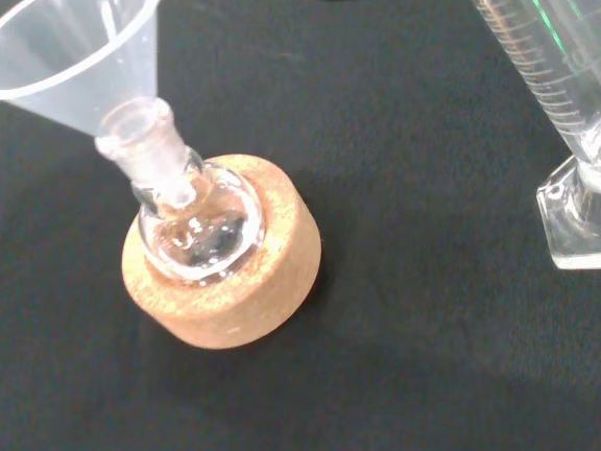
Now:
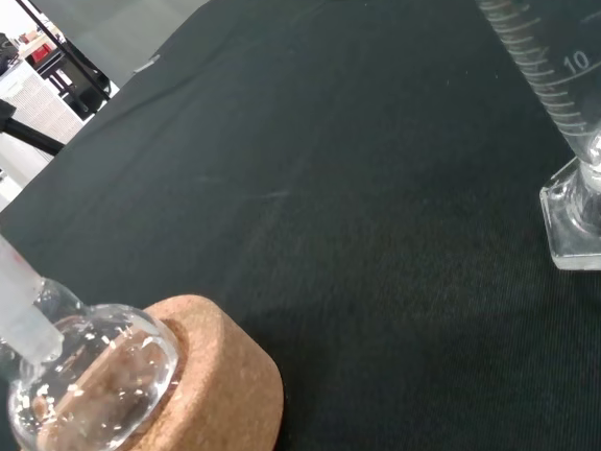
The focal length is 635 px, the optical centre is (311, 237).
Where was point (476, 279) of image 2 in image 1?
[467, 185]
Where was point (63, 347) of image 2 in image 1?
[194, 198]
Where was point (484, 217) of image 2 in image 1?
[476, 137]
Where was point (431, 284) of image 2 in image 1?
[433, 181]
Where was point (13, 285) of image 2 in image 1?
[175, 153]
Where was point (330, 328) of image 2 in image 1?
[353, 196]
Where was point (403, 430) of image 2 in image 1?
[412, 278]
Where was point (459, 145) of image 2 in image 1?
[459, 64]
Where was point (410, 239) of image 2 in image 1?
[417, 139]
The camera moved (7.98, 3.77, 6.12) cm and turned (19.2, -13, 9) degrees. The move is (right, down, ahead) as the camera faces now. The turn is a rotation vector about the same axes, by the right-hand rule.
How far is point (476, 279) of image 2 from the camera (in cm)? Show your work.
In image 1: (467, 185)
Lens distortion: small
Without the rotation = (467, 185) rotated by (-19.2, 13, -9) degrees = (645, 367)
Parallax in x = 645 - 476 = 169 px
Pixels from centre = 645 - 311 = 334 px
Depth = (focal length * move right - pixels from centre * move ahead) / parallax = (635 * 7.98 - 334 * 6.12) / 169 = (5067.3 - 2044.08) / 169 = 3023.22 / 169 = 17.9 cm
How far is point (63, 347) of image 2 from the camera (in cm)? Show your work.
In image 1: (194, 198)
Lens distortion: small
Without the rotation = (194, 198) rotated by (-19.2, 13, -9) degrees = (351, 422)
Parallax in x = 351 - 63 = 288 px
Pixels from centre = 351 - 311 = 40 px
Depth = (focal length * move right - pixels from centre * move ahead) / parallax = (635 * 7.98 - 40 * 6.12) / 288 = (5067.3 - 244.8) / 288 = 4822.5 / 288 = 16.7 cm
